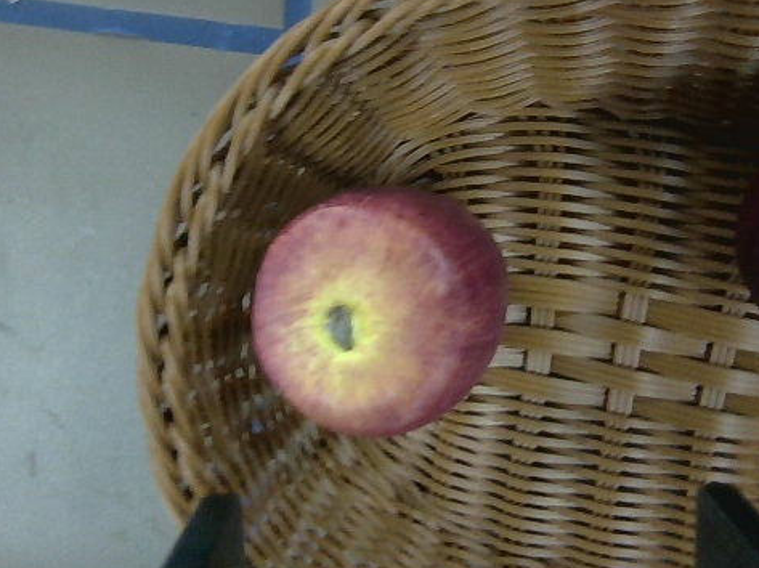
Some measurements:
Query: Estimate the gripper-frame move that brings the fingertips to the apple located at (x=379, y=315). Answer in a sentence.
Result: I'd say 2.0 centimeters to the left, 3.3 centimeters up and 4.4 centimeters forward.
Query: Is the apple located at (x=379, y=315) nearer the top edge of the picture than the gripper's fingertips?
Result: Yes.
